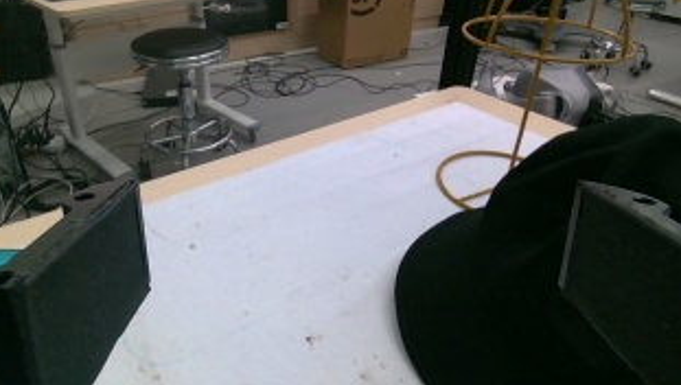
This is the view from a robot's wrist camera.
From the viewpoint of this photo, the spot at <226, 16> is 2.804 m away.
From the viewpoint of this photo, the spot at <128, 154> is 1.869 m away.
From the viewpoint of this photo, the spot at <86, 344> is 0.068 m away.
From the viewpoint of this photo, the spot at <322, 143> is 0.646 m away.
From the viewpoint of this photo, the spot at <644, 313> is 0.080 m away.
From the viewpoint of this photo, the spot at <261, 351> is 0.361 m away.
The z-distance from the camera to the spot at <73, 272> is 0.066 m.
